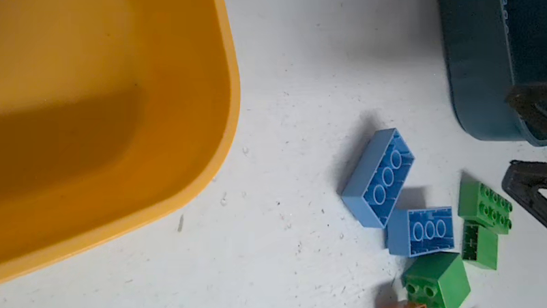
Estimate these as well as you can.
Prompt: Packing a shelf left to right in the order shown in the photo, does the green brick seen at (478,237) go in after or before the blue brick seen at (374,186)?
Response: After

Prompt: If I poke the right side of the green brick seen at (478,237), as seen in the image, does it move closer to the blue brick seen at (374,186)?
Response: Yes

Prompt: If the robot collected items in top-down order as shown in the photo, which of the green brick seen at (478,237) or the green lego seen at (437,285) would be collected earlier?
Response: The green brick

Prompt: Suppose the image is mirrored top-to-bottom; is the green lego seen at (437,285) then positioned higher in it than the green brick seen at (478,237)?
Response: Yes

